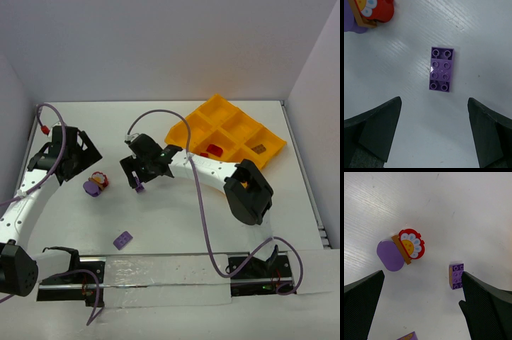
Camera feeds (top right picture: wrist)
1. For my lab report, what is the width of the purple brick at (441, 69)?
32 millimeters
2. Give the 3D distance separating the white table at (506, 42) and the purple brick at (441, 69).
95 millimeters
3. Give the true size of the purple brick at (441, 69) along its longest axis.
62 millimeters
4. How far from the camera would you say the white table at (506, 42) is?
185 millimeters
